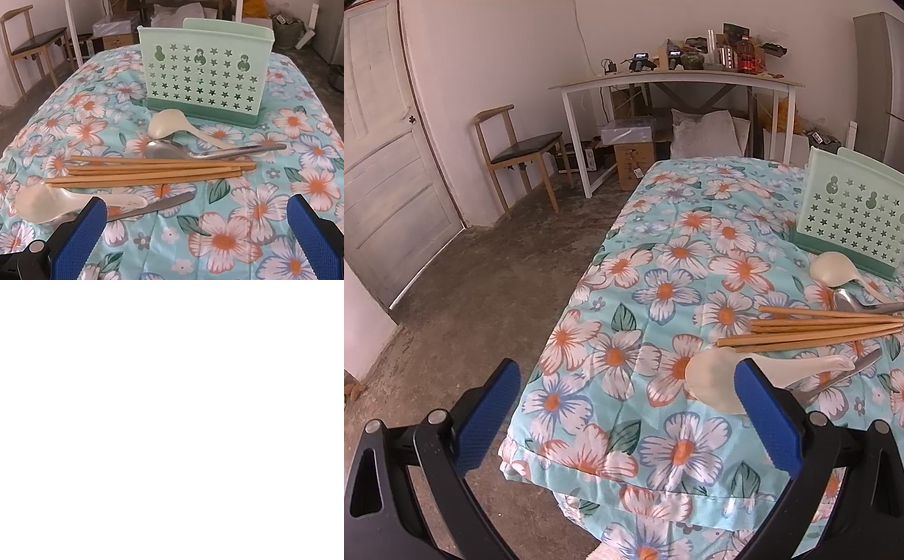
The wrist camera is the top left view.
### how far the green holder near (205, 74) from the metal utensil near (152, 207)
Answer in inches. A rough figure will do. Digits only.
7

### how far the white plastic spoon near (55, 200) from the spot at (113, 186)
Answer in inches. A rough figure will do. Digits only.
3

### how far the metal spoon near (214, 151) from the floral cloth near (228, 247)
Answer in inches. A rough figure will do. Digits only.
5

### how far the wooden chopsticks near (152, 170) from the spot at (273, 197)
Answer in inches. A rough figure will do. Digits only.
6

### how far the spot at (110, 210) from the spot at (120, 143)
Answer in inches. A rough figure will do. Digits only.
4

